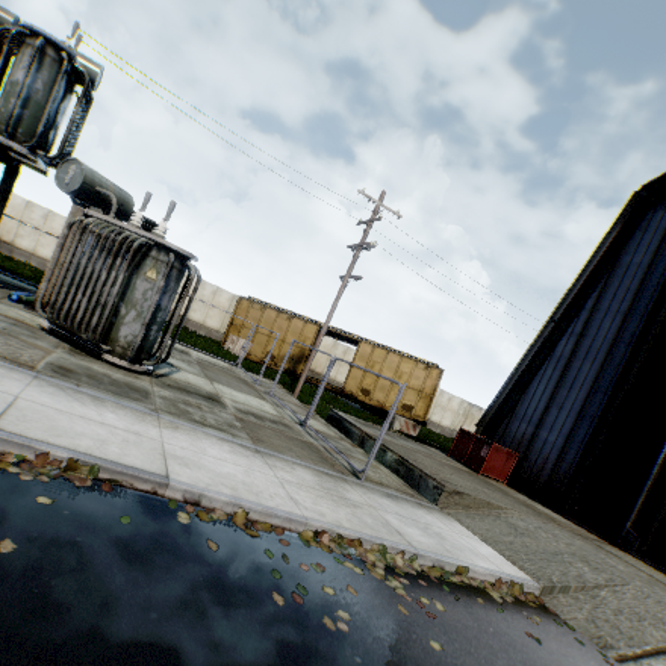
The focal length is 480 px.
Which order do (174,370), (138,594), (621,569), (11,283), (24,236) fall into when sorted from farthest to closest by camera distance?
(24,236) > (11,283) > (174,370) > (621,569) > (138,594)

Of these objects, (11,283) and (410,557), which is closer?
(410,557)

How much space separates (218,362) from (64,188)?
1090 cm

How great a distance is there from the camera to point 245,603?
3.92 metres

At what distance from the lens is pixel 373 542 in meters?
6.42

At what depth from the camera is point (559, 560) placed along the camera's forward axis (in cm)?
895

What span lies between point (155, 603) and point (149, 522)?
1.28 metres

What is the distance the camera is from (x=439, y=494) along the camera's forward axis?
1056 cm

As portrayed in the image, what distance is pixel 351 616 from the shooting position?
4478mm

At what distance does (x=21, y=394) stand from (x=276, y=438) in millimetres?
5305

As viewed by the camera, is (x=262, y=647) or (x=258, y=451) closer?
(x=262, y=647)

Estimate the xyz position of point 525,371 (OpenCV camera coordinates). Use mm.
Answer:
(7203, 1553, 18445)

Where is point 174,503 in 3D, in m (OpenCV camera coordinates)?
(-1.79, 1.94, 5.22)

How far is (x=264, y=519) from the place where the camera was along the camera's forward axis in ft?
19.0

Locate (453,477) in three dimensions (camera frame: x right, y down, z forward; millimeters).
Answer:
(3146, 3843, 12518)

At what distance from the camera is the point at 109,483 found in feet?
16.3

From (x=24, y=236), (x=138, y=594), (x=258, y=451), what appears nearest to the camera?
(x=138, y=594)

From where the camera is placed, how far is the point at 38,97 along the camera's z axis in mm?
12703

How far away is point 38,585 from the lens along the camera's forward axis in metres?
3.06

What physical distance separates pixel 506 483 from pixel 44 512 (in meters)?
15.9

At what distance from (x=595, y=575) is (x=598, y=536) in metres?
5.33

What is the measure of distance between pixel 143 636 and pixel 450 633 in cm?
351
